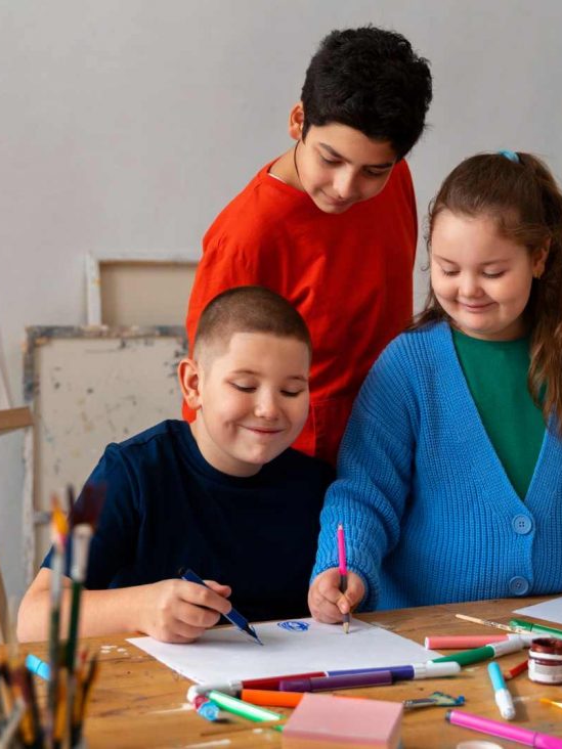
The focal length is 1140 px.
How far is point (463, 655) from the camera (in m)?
1.195
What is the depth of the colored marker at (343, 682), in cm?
110.1
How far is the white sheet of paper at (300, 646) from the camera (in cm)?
121.3
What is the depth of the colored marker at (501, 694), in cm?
108.7
